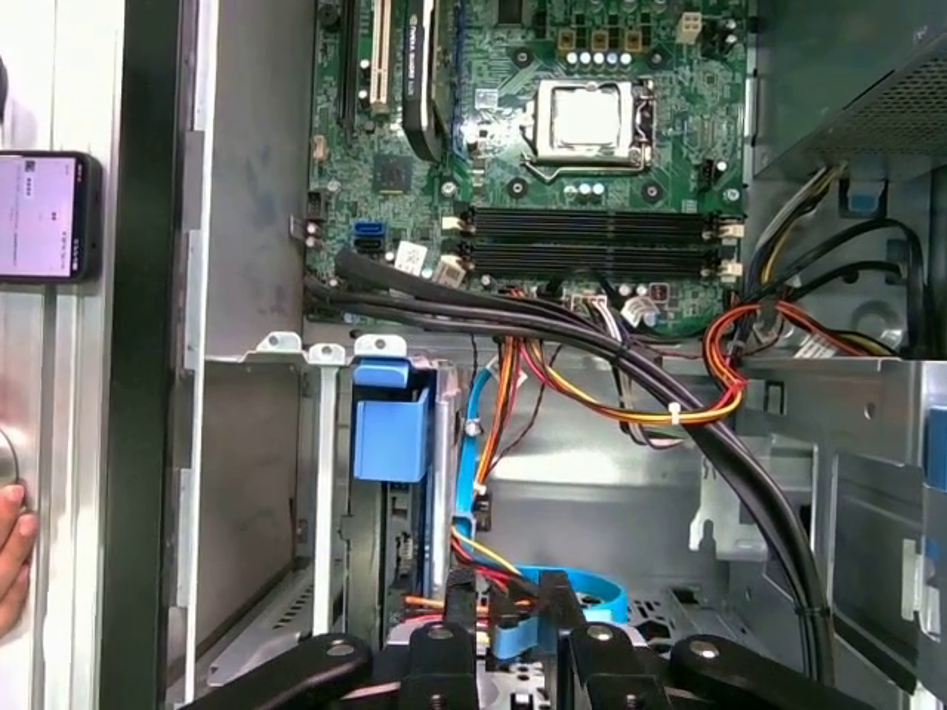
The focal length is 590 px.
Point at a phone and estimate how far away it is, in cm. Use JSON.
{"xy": [45, 215], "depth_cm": 35.1}
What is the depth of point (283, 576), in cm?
31.6
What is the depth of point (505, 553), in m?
0.345
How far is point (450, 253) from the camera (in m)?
0.321
